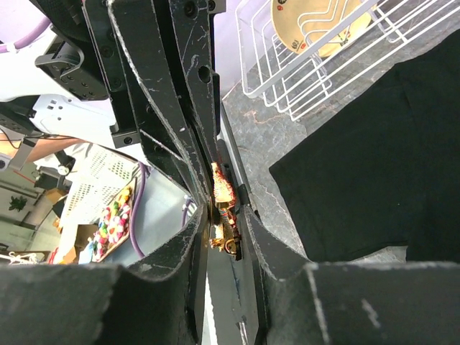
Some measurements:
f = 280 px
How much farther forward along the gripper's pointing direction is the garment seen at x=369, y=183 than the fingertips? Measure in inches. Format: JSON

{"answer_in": 5}

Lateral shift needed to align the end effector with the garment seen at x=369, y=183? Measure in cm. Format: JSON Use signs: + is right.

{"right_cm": 17}

